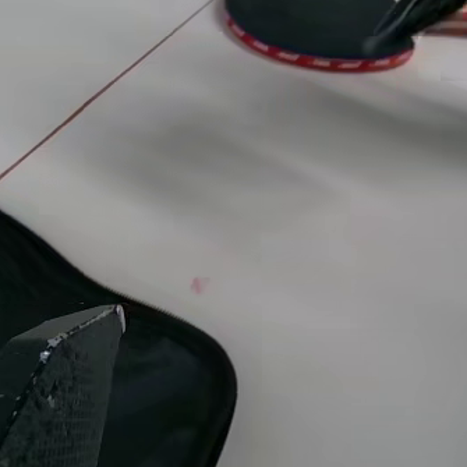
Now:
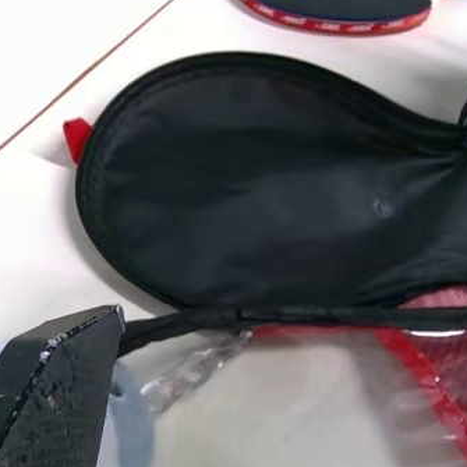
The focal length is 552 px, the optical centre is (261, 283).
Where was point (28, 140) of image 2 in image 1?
[33, 164]
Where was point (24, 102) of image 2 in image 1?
[29, 128]
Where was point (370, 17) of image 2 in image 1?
[358, 55]
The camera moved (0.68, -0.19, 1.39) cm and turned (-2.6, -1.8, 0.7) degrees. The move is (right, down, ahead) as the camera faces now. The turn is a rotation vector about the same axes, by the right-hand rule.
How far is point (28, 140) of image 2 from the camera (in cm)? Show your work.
In image 1: (33, 164)
Lens distortion: small
With the camera's turn undone = (33, 164) rotated by (2.6, 1.8, -0.7) degrees = (49, 142)
Disparity in x = 49 - 28 = 21 px
Pixels from centre = 49 - 261 = -212 px
Depth = (focal length * move right - pixels from centre * move ahead) / disparity = (552 * 0.68 - (-212) * 1.39) / 21 = (375.36 - (-294.68)) / 21 = 670.04 / 21 = 31.9 cm
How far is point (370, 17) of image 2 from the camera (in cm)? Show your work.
In image 1: (358, 55)
Lens distortion: small
With the camera's turn undone = (358, 55) rotated by (2.6, 1.8, -0.7) degrees = (375, 22)
Disparity in x = 375 - 370 = 5 px, too small to triangulate
Estimated depth: about 39.6 cm
